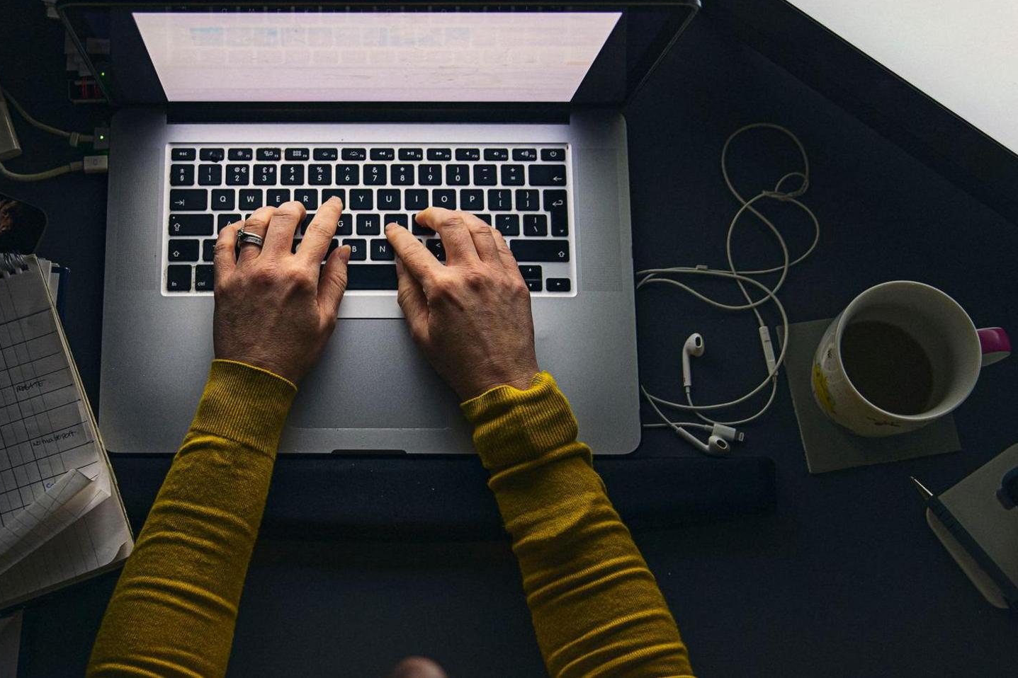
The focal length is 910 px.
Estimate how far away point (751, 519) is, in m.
0.608
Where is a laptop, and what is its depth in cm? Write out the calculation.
Location: (383, 161)
Opposite edges: (108, 212), (623, 177)
Size in the image = sqrt((623 - 108)^2 + (212 - 177)^2) = 516 px
Physical size ≈ 35.1 cm
Distance = focal length * physical size / size in the image = 910 * 35.1 / 516 = 61.9 cm
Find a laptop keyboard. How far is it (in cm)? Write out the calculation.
Location: (374, 202)
Opposite edges: (168, 198), (569, 206)
Size in the image = sqrt((569 - 168)^2 + (206 - 198)^2) = 401 px
Physical size ≈ 27.9 cm
Distance = focal length * physical size / size in the image = 910 * 27.9 / 401 = 63.3 cm
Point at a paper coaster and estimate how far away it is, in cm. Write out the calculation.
Location: (831, 434)
Opposite edges: (783, 369), (960, 450)
Size in the image = sqrt((960 - 783)^2 + (450 - 369)^2) = 195 px
Physical size ≈ 13.2 cm
Distance = focal length * physical size / size in the image = 910 * 13.2 / 195 = 61.6 cm
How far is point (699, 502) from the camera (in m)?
0.586
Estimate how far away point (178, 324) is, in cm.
61.4
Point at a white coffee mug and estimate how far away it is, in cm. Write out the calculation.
Location: (919, 360)
Opposite edges: (814, 393), (1000, 329)
Size in the image = sqrt((1000 - 814)^2 + (393 - 329)^2) = 197 px
Physical size ≈ 12.5 cm
Distance = focal length * physical size / size in the image = 910 * 12.5 / 197 = 57.7 cm
